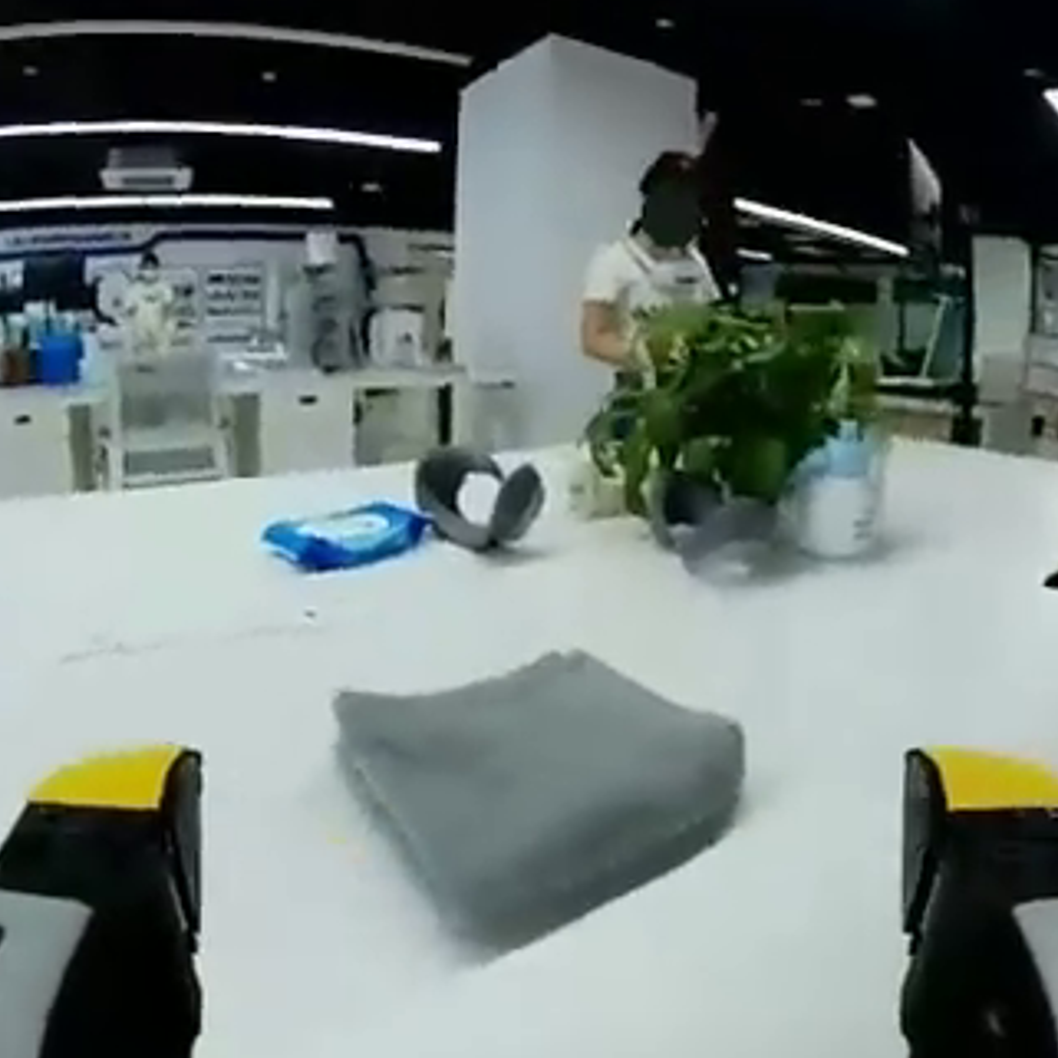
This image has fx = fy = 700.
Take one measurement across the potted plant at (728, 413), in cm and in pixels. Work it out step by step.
Physical size ≈ 36.2 cm
Opposite edges: (598, 413), (875, 413)
Size in pixels = 875 − 598 = 277 px
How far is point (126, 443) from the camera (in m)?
2.289
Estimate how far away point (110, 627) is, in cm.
49.7
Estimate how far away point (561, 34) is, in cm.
357.3
